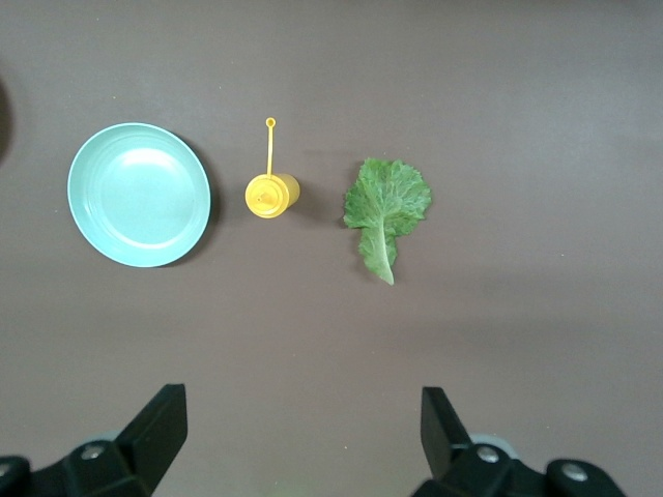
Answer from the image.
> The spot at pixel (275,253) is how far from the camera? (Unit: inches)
23.1 inches.
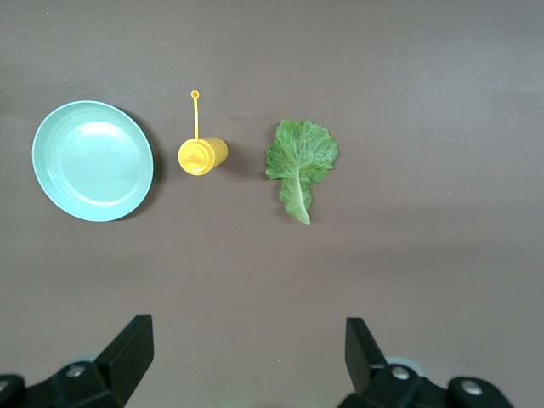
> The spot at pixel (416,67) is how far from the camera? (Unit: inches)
21.0 inches.
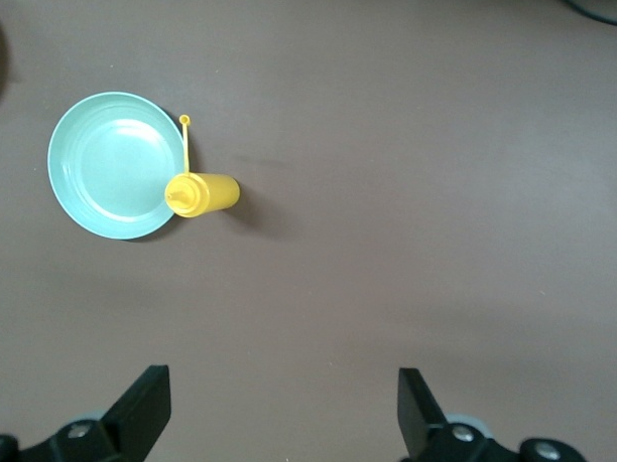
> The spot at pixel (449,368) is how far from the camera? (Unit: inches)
21.8 inches.
